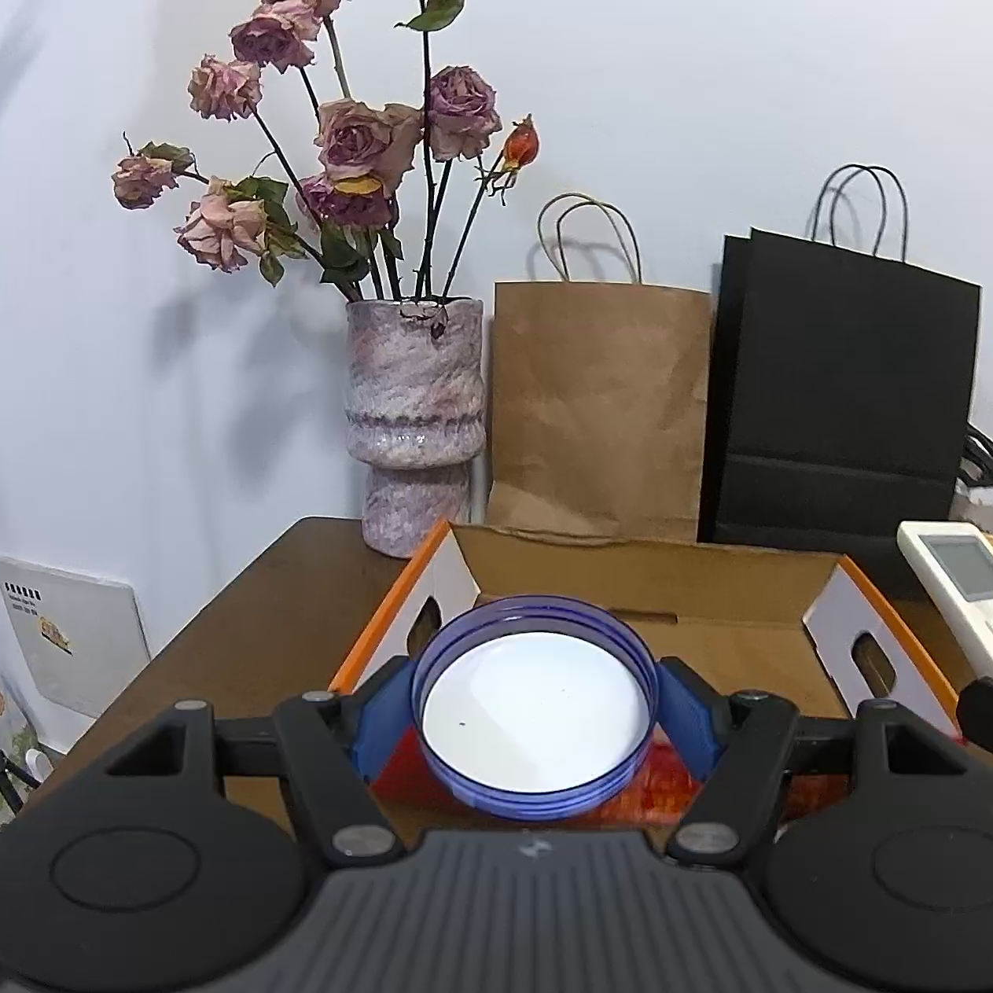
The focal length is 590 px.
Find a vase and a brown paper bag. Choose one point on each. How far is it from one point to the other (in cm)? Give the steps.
Vase: at (416, 381), depth ≈ 48.0 cm
Brown paper bag: at (600, 370), depth ≈ 52.9 cm
Offset in the image plane ≈ 16.2 cm
Depth offset = 52.9 - 48.0 = 4.9 cm
Distance = sqrt(offset in the image plane^2 + depth offset^2) = sqrt(16.2^2 + 4.9^2) = 16.9 cm
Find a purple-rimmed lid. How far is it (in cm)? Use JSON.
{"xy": [521, 616], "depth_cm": 15.9}
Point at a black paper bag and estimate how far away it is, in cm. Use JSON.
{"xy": [844, 356], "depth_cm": 45.8}
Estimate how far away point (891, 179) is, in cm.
47.6
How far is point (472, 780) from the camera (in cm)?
12.7
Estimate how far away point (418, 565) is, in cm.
38.7
